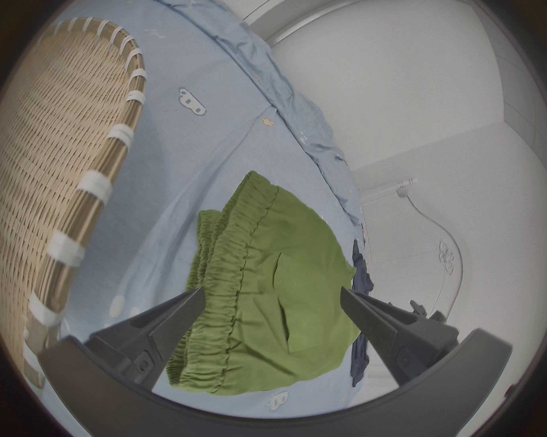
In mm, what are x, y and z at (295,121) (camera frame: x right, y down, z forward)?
(68, -306, 410)

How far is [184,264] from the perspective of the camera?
11.3 cm

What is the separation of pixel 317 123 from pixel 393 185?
3.373 ft

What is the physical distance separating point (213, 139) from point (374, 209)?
1310mm

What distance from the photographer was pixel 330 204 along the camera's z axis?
0.52 m

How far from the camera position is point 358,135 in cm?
125.8

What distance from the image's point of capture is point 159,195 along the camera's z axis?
108 millimetres

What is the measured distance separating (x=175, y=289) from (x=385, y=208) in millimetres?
1366

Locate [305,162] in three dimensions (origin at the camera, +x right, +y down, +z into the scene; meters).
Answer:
(0.100, -0.173, 0.432)

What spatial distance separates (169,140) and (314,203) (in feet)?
1.14

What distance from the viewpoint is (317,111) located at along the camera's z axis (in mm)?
565

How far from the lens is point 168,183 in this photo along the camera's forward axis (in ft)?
0.38

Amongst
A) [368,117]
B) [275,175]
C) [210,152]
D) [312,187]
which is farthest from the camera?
[368,117]

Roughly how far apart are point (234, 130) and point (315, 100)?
1.36 metres

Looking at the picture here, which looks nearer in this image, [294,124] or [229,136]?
[229,136]

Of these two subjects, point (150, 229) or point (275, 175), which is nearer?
point (150, 229)

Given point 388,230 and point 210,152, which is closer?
point 210,152

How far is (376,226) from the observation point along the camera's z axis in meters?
1.01

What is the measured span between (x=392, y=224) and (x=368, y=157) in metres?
0.91

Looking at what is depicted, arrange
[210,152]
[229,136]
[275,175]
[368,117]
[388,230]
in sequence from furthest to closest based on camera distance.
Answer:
[368,117] → [388,230] → [275,175] → [229,136] → [210,152]

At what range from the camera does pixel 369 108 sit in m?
1.02

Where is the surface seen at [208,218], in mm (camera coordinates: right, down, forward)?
(-61, 0, 132)

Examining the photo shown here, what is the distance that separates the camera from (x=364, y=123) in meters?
1.15
